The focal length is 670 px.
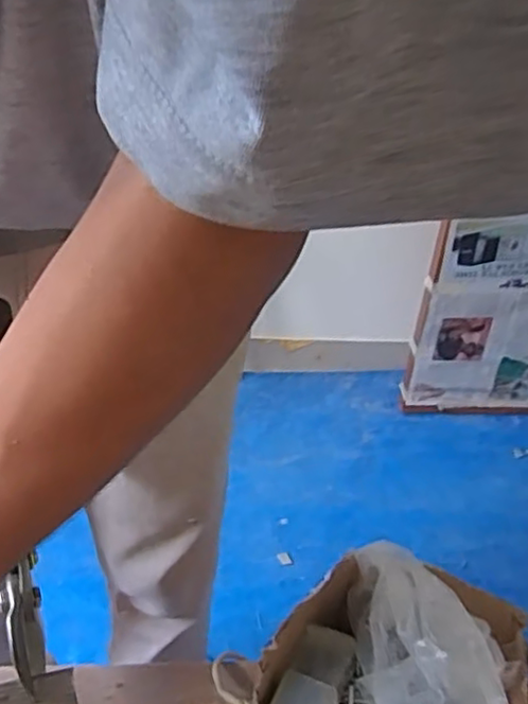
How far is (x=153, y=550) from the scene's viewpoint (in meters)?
0.611

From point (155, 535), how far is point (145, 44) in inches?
19.69

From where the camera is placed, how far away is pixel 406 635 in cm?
29.0

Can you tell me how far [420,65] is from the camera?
17.3 cm

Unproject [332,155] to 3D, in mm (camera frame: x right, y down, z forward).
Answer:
(15, -47, 175)

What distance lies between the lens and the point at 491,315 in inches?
62.09

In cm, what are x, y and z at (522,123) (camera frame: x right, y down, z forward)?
(5.9, -5.3, 18.1)

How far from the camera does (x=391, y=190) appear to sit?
190 millimetres

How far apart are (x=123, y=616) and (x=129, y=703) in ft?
1.403

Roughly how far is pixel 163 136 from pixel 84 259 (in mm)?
47

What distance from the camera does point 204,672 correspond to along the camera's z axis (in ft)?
1.153

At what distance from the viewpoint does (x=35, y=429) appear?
0.712 ft

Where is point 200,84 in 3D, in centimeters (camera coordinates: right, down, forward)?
(-1.6, -6.2, 16.7)

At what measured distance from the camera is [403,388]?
173.4 centimetres

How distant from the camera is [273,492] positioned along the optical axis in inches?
58.55

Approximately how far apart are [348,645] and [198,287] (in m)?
0.211

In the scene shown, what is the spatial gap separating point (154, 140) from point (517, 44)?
87mm

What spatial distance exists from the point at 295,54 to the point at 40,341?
0.115 metres
